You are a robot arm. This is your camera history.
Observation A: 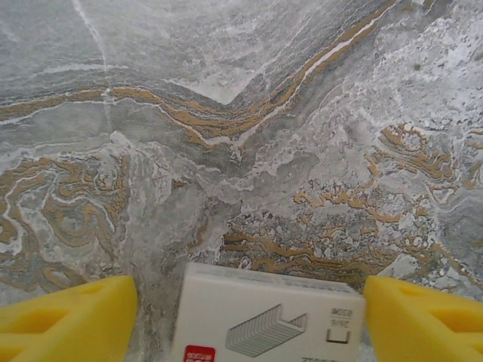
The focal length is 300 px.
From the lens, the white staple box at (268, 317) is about 8.4 centimetres away.
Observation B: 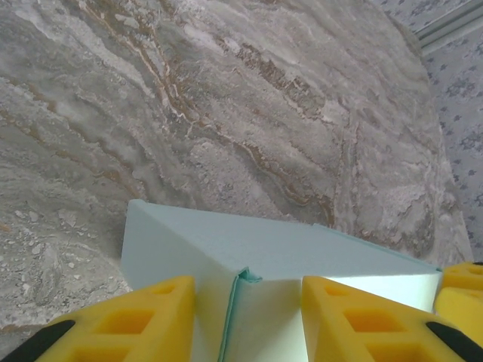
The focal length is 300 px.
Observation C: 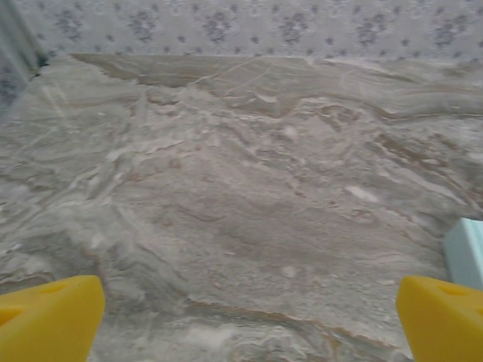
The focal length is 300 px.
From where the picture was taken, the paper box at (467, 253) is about 23.2 centimetres away.
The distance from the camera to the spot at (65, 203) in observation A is 9.3 centimetres.
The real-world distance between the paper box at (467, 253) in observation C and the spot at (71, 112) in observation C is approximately 45.6 centimetres.
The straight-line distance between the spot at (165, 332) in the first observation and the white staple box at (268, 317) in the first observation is 3.6 centimetres.
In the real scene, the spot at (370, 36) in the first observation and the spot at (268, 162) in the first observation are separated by 5.9 centimetres, point to point.
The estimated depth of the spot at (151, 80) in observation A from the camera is 9.7 centimetres.
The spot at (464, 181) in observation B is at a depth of 59.2 centimetres.
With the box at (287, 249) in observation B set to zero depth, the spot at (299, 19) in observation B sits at 21.8 centimetres.
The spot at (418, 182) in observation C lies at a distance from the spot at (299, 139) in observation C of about 13.5 centimetres.
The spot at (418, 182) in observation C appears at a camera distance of 31.0 centimetres.
